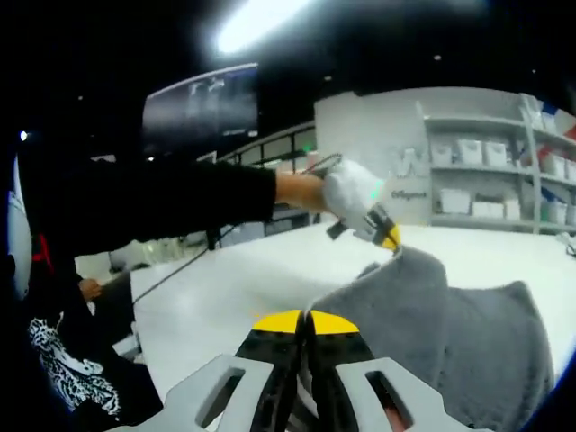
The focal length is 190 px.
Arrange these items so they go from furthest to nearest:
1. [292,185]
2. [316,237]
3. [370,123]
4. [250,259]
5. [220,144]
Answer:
[370,123] → [316,237] → [220,144] → [250,259] → [292,185]

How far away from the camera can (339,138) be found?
2.710 m

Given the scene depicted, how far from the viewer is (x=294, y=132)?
3874mm

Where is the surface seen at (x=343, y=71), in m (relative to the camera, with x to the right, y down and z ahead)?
(0.576, -2.090, 1.946)

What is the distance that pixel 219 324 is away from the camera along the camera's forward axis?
25.0 cm

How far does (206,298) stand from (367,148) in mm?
2853

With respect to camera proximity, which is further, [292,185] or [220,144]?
[220,144]

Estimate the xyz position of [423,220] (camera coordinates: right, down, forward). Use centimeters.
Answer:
(167.9, -6.3, 224.9)

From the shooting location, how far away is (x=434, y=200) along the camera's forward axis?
1975 millimetres

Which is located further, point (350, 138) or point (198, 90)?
point (350, 138)

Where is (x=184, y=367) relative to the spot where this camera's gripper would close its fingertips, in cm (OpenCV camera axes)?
(-15.0, 11.5, 2.0)

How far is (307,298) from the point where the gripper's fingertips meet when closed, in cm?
22.2

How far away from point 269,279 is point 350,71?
9.118ft

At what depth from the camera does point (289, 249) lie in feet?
2.217

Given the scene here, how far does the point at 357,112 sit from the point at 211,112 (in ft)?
8.475

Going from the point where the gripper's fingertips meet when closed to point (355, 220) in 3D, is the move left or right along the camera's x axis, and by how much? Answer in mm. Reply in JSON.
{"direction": "right", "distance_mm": 76}

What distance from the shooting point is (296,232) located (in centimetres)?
98.9

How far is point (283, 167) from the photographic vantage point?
422.2 centimetres

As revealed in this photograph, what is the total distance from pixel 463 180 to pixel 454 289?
2.513 metres

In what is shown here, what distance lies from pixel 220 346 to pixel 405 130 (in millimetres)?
2968

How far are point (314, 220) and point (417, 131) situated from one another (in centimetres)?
210.1

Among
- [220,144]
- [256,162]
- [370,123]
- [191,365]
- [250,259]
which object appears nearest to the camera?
[191,365]

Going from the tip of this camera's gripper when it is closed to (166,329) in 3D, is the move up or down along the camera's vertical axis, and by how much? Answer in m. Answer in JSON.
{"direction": "down", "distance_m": 0.110}

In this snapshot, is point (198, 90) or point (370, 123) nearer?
point (198, 90)

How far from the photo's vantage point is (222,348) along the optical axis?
0.646 feet

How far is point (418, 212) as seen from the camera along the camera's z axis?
2.287 meters

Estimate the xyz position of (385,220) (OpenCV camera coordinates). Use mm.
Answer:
(143, -6, 302)
